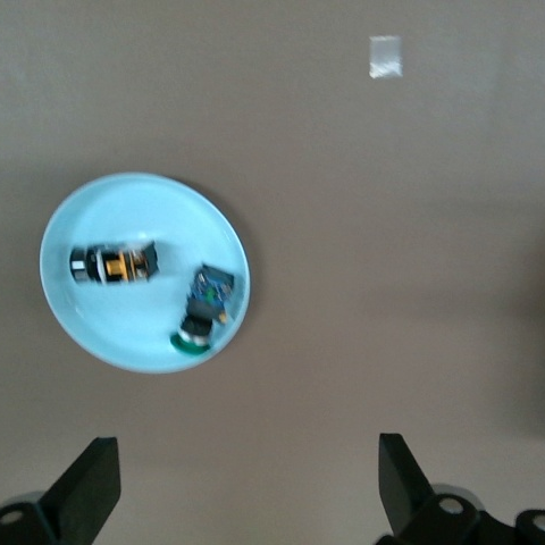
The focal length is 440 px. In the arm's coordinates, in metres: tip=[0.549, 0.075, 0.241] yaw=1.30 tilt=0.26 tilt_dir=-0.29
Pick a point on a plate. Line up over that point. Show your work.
Plate: at (128, 336)
Where the gripper would land: (268, 251)
Error right in the picture ≈ -0.138 m
Error up in the picture ≈ -0.080 m
Picture right, in the arm's axes = (cos(yaw), sin(yaw)) = (cos(1.30), sin(1.30)) = (0.267, 0.964)
Picture up, in the arm's axes = (-sin(yaw), cos(yaw)) = (-0.964, 0.267)
Move = error right × picture right + error up × picture up = -0.138 × (0.267, 0.964) + (-0.080) × (-0.964, 0.267) = (0.040, -0.154) m
Goal = tip + move = (0.549, 0.075) + (0.040, -0.154) = (0.589, -0.079) m
Distance to move = √(0.040² + (-0.154)²) = 0.159 m
Lined up before moving (within 0.02 m)? 0.159 ≥ 0.02, so no
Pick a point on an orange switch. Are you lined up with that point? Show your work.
Orange switch: at (114, 265)
Where the gripper would land: (268, 251)
Error right in the picture ≈ -0.129 m
Error up in the picture ≈ 0.002 m
Picture right, in the arm's axes = (cos(yaw), sin(yaw)) = (cos(1.30), sin(1.30)) = (0.267, 0.964)
Picture up, in the arm's axes = (-sin(yaw), cos(yaw)) = (-0.964, 0.267)
Move = error right × picture right + error up × picture up = -0.129 × (0.267, 0.964) + 0.002 × (-0.964, 0.267) = (-0.036, -0.124) m
Goal = tip + move = (0.549, 0.075) + (-0.036, -0.124) = (0.513, -0.049) m
Distance to move = √((-0.036)² + (-0.124)²) = 0.129 m
Lined up (within 0.02 m)? 0.129 ≥ 0.02, so no
